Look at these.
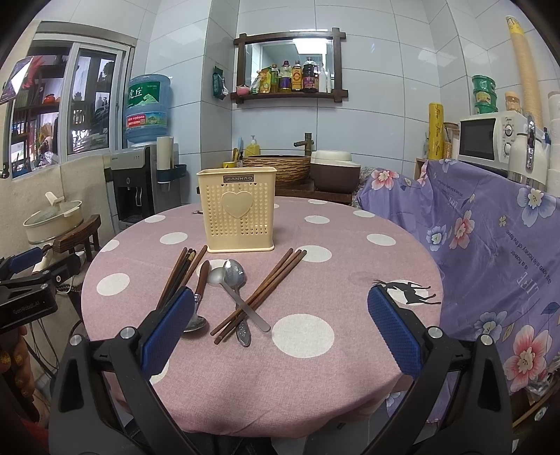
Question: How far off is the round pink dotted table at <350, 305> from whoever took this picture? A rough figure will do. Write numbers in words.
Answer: twenty-seven centimetres

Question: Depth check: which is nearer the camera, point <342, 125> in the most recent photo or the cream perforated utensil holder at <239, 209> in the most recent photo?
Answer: the cream perforated utensil holder at <239, 209> in the most recent photo

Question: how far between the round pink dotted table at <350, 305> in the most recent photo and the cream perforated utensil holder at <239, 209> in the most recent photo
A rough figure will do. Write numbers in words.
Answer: twenty-five centimetres

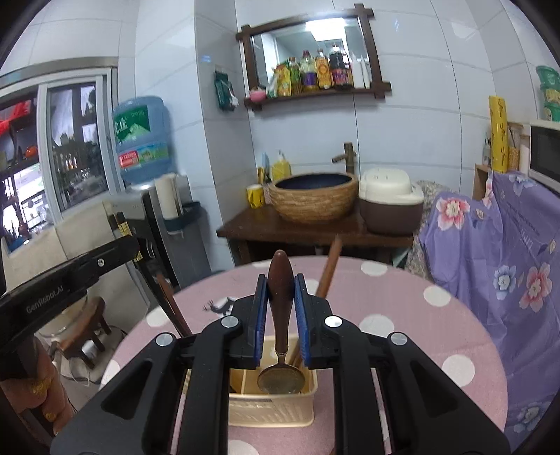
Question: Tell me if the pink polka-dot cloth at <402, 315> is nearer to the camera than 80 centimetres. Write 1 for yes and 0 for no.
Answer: 1

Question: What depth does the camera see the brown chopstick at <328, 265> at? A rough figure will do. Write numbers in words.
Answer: nineteen centimetres

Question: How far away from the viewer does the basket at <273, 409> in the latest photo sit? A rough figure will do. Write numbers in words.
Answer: sixteen centimetres

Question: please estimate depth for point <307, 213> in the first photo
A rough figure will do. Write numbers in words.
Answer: sixty-five centimetres

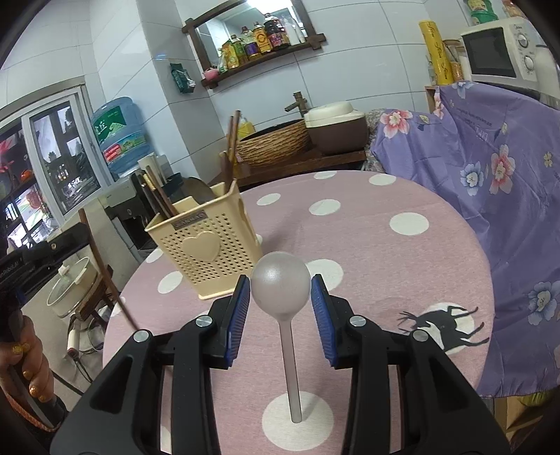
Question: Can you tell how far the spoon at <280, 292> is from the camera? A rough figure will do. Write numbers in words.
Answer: twelve centimetres

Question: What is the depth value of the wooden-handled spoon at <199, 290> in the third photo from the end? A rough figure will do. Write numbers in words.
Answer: twenty-nine centimetres

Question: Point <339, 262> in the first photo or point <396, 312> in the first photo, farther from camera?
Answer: point <339, 262> in the first photo

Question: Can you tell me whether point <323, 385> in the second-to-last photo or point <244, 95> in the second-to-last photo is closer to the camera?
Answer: point <323, 385> in the second-to-last photo

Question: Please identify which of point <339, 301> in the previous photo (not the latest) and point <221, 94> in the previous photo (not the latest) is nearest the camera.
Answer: point <339, 301> in the previous photo (not the latest)

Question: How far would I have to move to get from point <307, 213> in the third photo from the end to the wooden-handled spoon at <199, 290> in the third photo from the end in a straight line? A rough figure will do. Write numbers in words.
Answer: forty-three centimetres

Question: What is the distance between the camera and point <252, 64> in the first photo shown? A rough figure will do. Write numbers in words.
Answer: one hundred twenty-one centimetres

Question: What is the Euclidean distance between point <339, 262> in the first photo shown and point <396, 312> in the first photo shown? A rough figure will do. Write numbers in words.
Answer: thirty-one centimetres

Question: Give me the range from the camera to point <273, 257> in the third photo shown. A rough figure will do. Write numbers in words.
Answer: fourteen centimetres

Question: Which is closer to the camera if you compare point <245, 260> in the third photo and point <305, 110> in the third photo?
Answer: point <245, 260> in the third photo

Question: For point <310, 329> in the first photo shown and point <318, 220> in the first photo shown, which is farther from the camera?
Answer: point <318, 220> in the first photo shown

